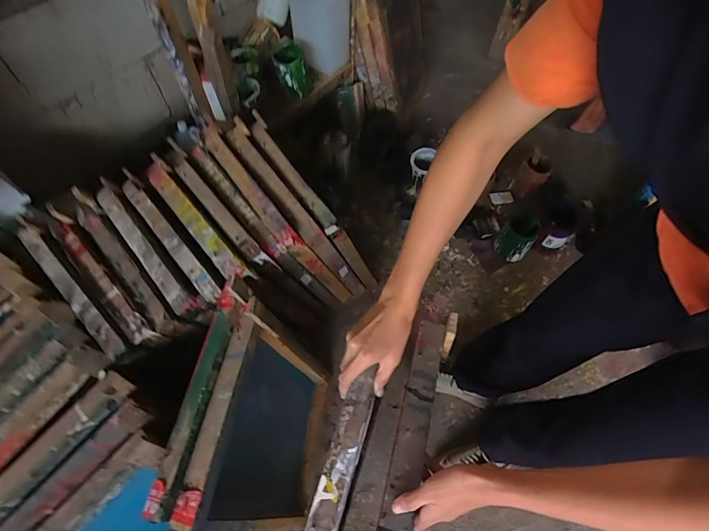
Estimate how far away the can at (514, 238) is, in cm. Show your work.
Edge pixels: (534, 216), (501, 257)
Actual size ≈ 16.7 cm
Size in pixels = sqrt((534 - 501)^2 + (257 - 216)^2) = 53 px
Focal length ≈ 380 px
Depth = focal length * actual size / size in pixels = 380 * 16.7 / 53 = 119.7 cm
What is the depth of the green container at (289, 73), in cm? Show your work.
Edge pixels: (281, 42), (303, 98)
Actual size ≈ 19.3 cm
Size in pixels = sqrt((303 - 281)^2 + (98 - 42)^2) = 60 px
Depth = focal length * actual size / size in pixels = 380 * 19.3 / 60 = 122.2 cm
